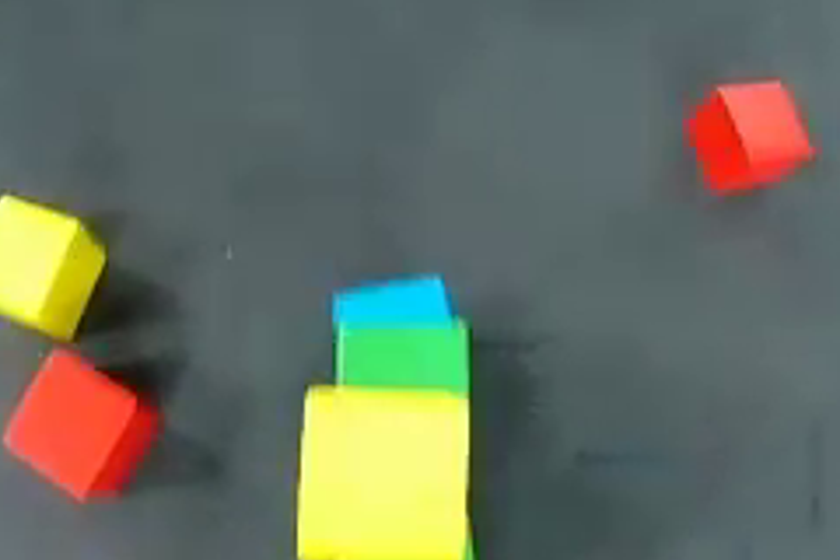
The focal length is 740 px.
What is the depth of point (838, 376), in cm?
24.8
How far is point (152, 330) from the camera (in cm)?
22.1
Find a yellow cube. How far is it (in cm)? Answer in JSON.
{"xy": [33, 267], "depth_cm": 19.1}
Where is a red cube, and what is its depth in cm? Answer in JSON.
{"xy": [78, 432], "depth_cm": 18.3}
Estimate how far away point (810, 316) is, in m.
0.25
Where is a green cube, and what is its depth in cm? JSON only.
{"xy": [376, 355], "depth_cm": 16.8}
